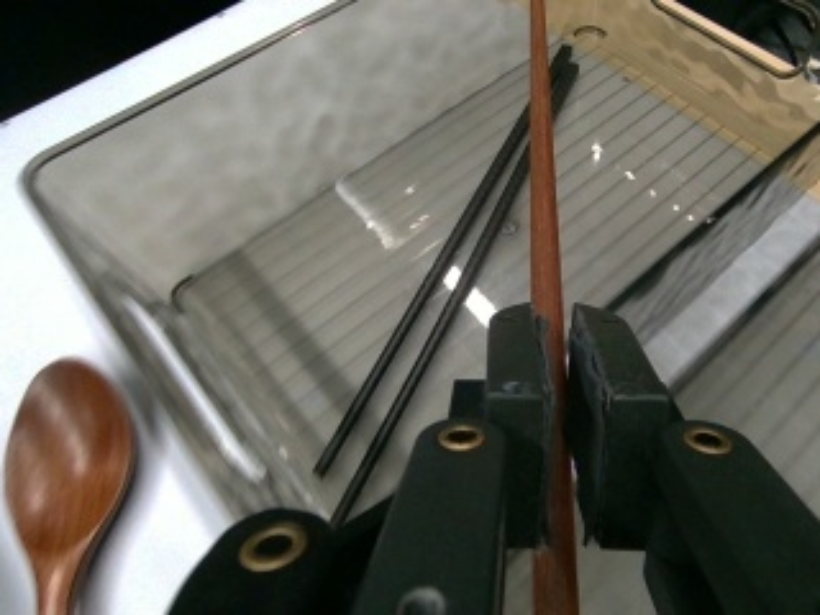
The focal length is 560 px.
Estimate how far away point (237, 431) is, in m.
0.17
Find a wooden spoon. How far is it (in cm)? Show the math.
Pixel: (73, 436)
Opposite edges: (6, 467), (116, 508)
Size in the image = sqrt((116 - 6)^2 + (508 - 467)^2) = 117 px
Actual size ≈ 3.9 cm
Depth = focal length * actual size / size in the image = 560 * 3.9 / 117 = 18.7 cm
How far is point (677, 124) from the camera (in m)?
0.27
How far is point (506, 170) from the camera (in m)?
0.26
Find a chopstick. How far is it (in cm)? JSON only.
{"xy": [511, 149], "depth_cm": 25.8}
